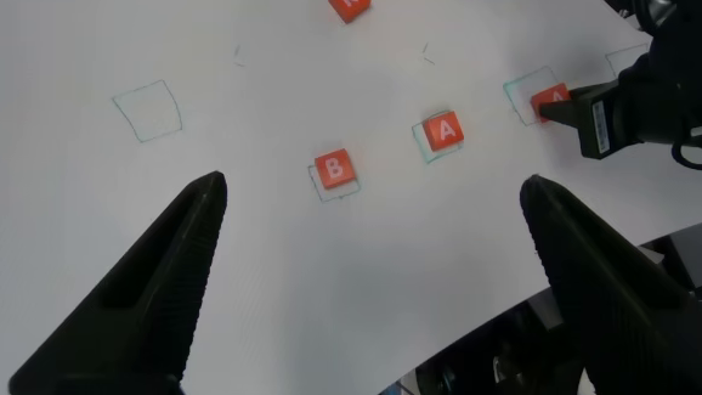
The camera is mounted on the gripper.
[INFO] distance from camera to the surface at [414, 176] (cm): 39
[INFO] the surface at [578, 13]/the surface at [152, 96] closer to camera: surface at [152, 96]
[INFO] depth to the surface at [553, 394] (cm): 40
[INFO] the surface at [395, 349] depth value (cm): 38
